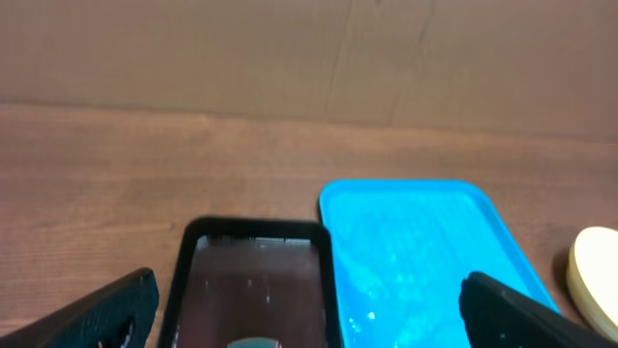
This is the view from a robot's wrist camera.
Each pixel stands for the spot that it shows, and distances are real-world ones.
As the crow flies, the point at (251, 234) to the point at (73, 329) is 37.0 cm.
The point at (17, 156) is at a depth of 47.5 cm.
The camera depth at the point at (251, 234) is 42.8 cm.
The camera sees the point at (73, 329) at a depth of 6.3 cm.
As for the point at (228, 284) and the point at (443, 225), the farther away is the point at (443, 225).
